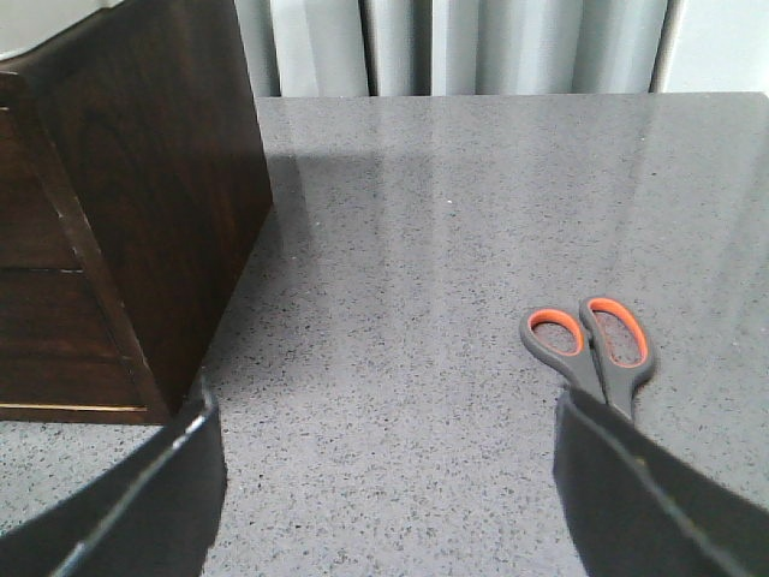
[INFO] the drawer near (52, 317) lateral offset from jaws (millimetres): 164 left
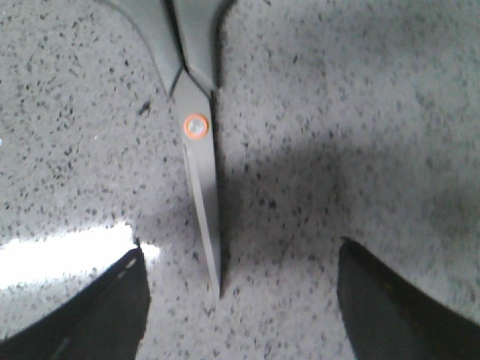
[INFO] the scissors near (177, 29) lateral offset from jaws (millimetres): 28 left
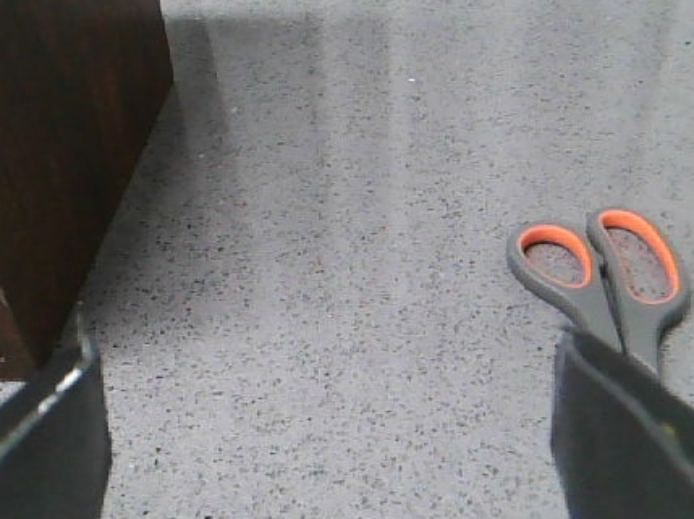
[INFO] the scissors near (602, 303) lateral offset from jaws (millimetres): 121 right
